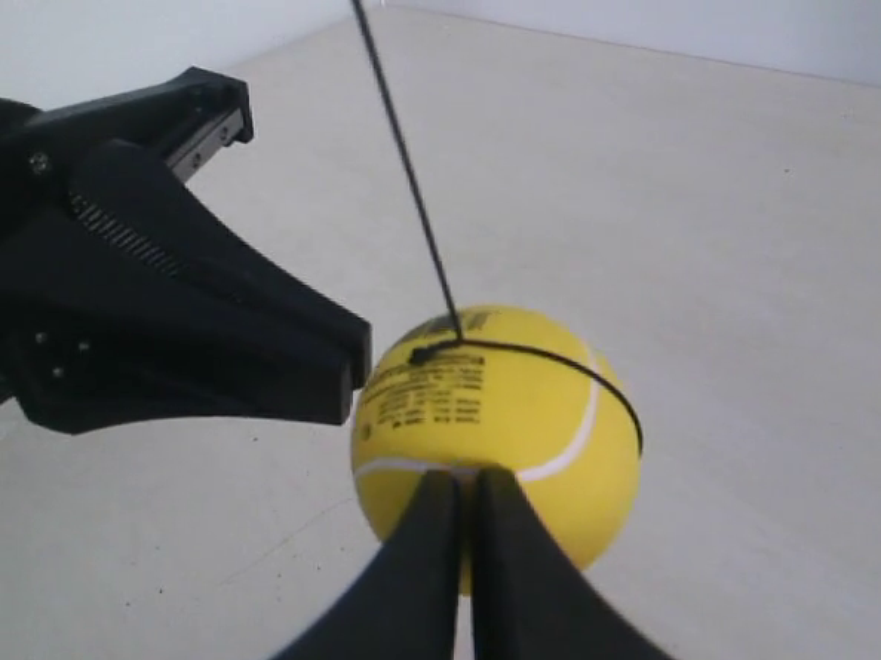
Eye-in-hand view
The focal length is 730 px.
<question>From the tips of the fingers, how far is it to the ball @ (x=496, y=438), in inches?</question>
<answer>0.6 inches.</answer>
